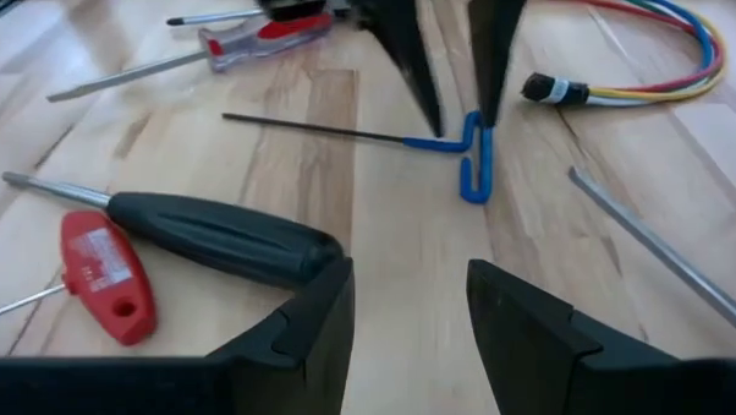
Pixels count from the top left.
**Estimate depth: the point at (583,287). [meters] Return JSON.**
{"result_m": 0.177}

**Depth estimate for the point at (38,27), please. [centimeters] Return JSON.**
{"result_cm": 34.1}

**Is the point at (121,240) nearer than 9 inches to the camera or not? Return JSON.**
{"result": true}

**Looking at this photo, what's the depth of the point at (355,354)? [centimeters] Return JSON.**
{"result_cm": 15.7}

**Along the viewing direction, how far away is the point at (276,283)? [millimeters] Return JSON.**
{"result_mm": 163}

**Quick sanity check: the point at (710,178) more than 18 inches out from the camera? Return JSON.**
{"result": false}

